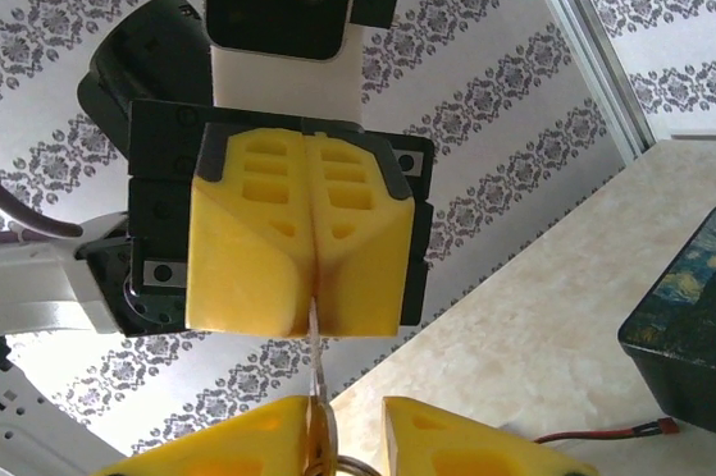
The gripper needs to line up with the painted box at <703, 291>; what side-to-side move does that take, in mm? Right: 271 millimetres
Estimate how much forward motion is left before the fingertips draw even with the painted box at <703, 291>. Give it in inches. 9.8 inches
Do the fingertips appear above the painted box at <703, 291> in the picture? No
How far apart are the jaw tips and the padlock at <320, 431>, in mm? 14 millimetres
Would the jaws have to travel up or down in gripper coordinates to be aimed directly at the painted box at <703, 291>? Down
